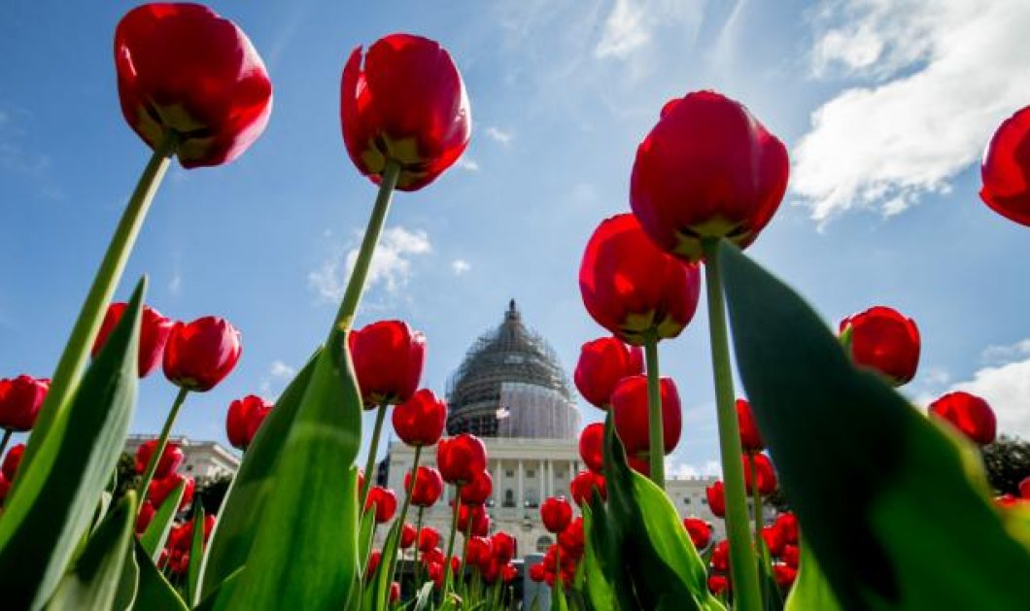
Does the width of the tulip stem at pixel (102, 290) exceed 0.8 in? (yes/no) No
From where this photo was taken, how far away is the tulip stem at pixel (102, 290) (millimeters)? 314 mm
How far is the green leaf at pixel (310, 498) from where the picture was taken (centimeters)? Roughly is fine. 30 cm
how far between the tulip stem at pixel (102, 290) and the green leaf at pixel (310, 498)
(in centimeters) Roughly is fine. 12 cm
